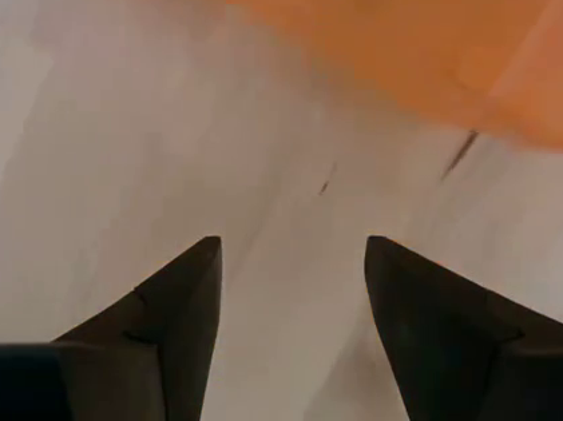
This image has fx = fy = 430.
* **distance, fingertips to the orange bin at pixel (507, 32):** 0.114 meters
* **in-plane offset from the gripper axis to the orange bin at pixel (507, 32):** right: 0.079 meters, up: 0.054 meters
